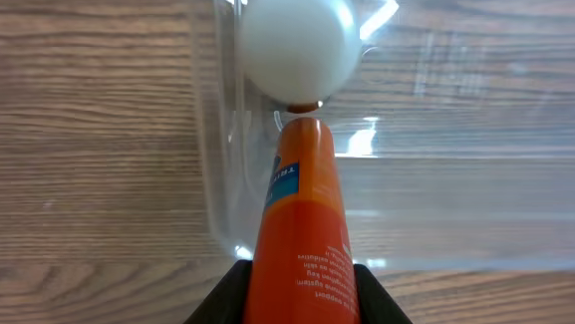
(1) Seen from the camera, which is farther off, the spot at (75, 289) or the spot at (509, 64)?
Solution: The spot at (75, 289).
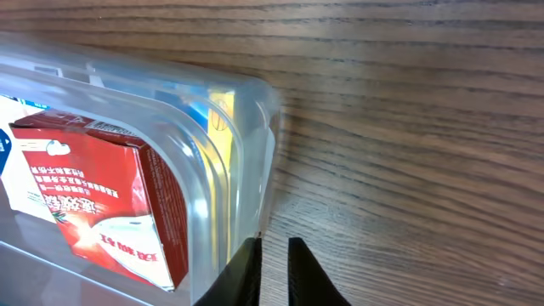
(2) Seen from the camera, which is farther off, the spot at (284, 65) or the spot at (132, 164)?
Solution: The spot at (284, 65).
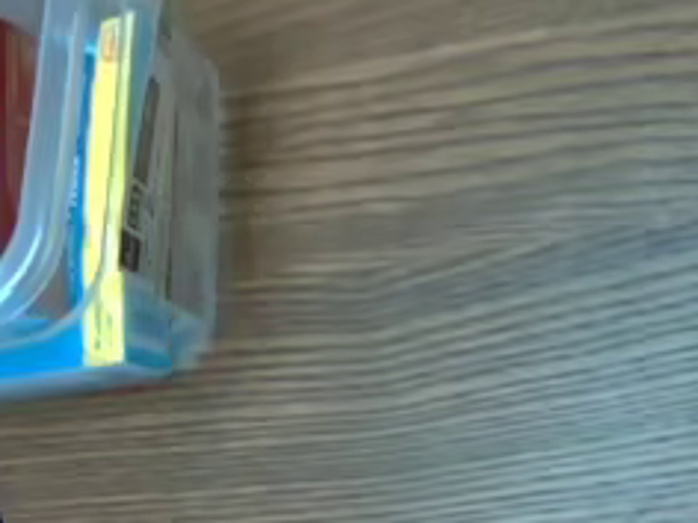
(3) Seen from the camera, which is farther off, the spot at (205, 512) or the spot at (622, 491)?
Solution: The spot at (205, 512).
